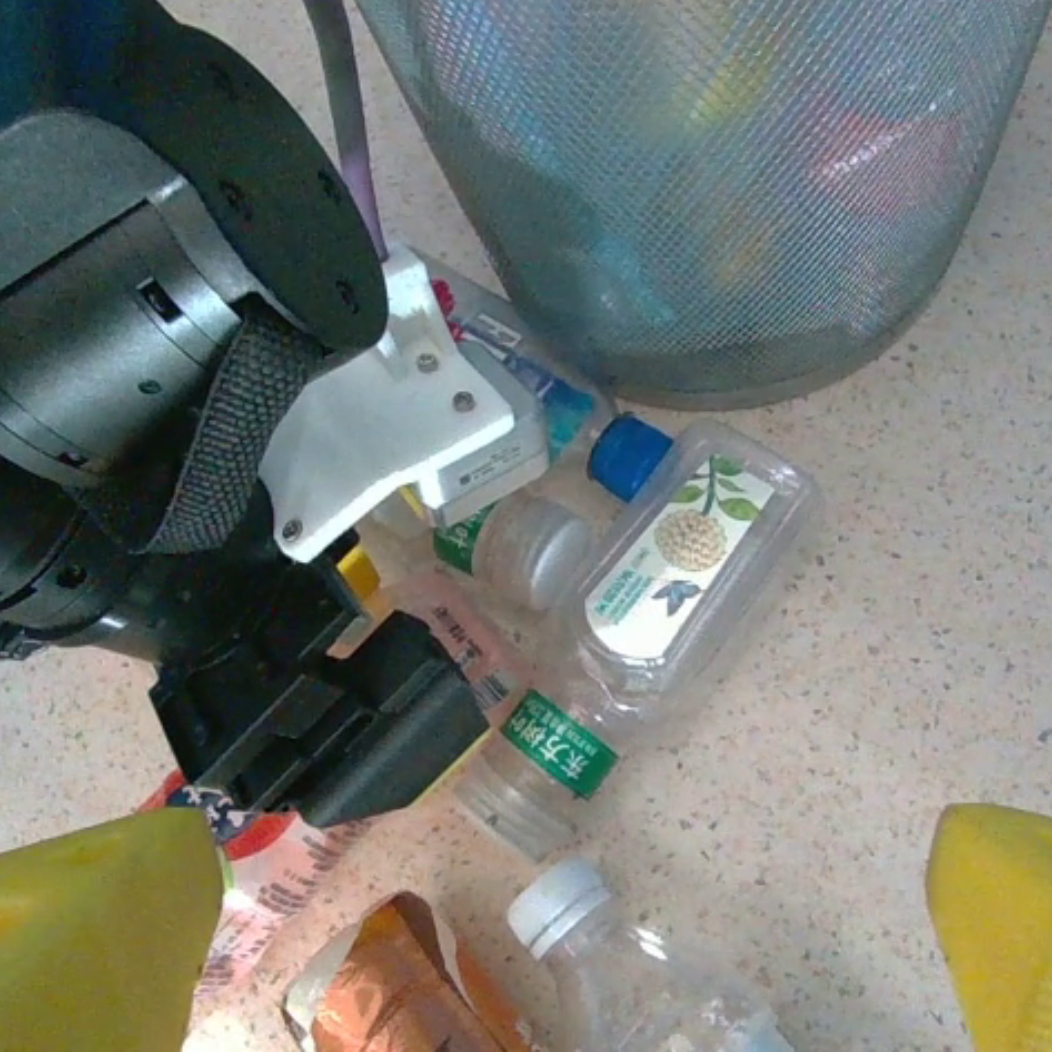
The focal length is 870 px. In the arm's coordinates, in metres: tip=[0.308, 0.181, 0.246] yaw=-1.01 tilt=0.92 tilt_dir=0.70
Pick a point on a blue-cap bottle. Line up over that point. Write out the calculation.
Blue-cap bottle: at (568, 408)
Spot straight below the gripper: (695, 914)
Offset right in the image: about -0.036 m
Offset up in the image: about 0.193 m
Image right, in the arm's axes = (cos(yaw), sin(yaw)) = (cos(-1.01), sin(-1.01)) = (0.532, -0.847)
Image up, in the arm's axes = (-sin(yaw), cos(yaw)) = (0.847, 0.532)
Move = offset right * image right + offset up * image up = -0.036 * (0.532, -0.847) + 0.193 * (0.847, 0.532) = (0.144, 0.133) m
New position = tip + move = (0.308, 0.181) + (0.144, 0.133) = (0.452, 0.314) m
Distance to move = sqrt(0.144^2 + 0.133^2) = 0.196 m
Lined up before the move (within 0.02 m)? 0.196 >= 0.02, so no
